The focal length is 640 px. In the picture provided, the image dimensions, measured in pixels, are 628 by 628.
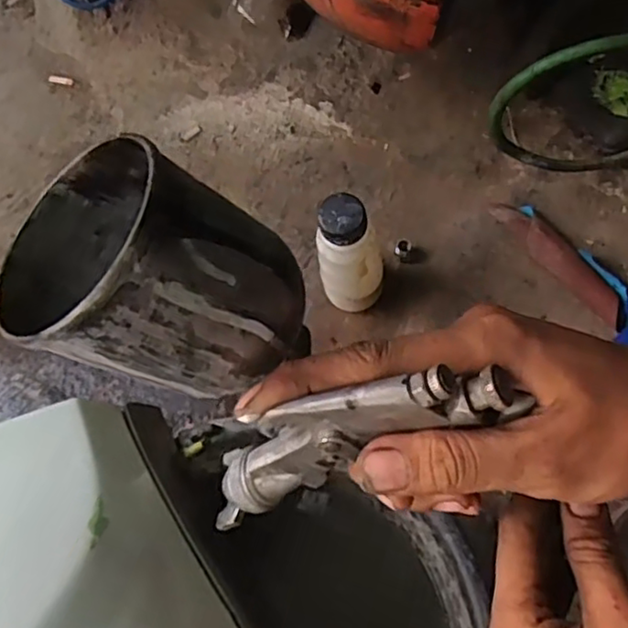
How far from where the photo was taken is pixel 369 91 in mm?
782

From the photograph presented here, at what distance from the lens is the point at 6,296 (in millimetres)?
241

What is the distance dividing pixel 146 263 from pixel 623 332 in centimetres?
55.3

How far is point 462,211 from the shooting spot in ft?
2.392

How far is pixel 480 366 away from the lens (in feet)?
0.777

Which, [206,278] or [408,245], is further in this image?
[408,245]

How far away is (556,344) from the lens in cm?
24.0

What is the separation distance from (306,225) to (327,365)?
0.525 metres

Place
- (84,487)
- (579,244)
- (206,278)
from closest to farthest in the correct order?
(206,278) → (84,487) → (579,244)

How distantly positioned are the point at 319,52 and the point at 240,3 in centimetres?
11.8

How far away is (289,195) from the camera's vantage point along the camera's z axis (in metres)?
0.765

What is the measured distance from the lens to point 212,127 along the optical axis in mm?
803

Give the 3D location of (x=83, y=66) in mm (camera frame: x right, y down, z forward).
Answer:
(-307, -339, 860)

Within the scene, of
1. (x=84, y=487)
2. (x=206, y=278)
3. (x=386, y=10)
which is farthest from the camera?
(x=386, y=10)

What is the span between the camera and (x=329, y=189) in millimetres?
752

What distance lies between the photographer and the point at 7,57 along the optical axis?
0.915 m

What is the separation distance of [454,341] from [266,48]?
672mm

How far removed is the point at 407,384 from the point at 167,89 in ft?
2.290

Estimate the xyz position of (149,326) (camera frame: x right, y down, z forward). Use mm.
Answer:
(-52, 2, 220)

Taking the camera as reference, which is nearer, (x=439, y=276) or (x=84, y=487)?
(x=84, y=487)

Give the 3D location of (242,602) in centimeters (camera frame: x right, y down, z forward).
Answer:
(-3.5, 15.2, 38.5)

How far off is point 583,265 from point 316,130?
14.29 inches
